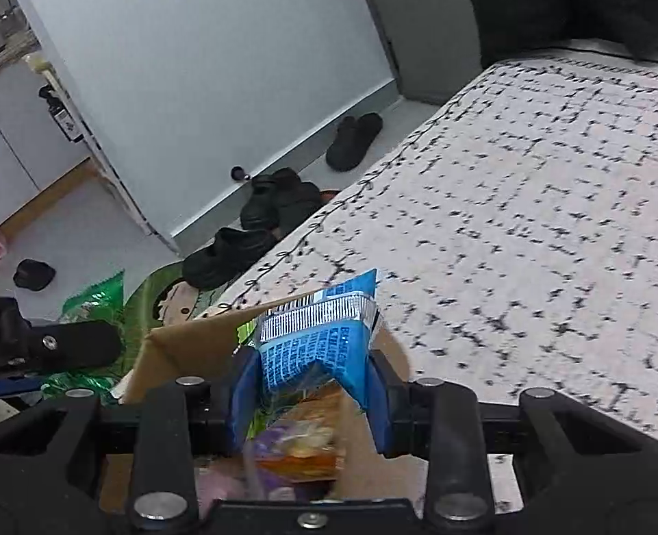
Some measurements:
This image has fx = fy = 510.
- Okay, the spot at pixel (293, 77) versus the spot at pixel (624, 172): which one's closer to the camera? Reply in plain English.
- Going with the spot at pixel (624, 172).
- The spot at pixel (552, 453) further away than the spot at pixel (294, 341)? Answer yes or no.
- No
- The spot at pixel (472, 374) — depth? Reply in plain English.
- The camera is 32.3 centimeters from the spot at pixel (472, 374).
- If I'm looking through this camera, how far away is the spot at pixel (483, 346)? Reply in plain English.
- Close to 33.3 centimeters.
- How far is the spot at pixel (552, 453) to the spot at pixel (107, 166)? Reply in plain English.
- Estimated: 162.1 centimeters.
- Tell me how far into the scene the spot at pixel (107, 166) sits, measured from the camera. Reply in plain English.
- Roughly 147.7 centimeters from the viewpoint.
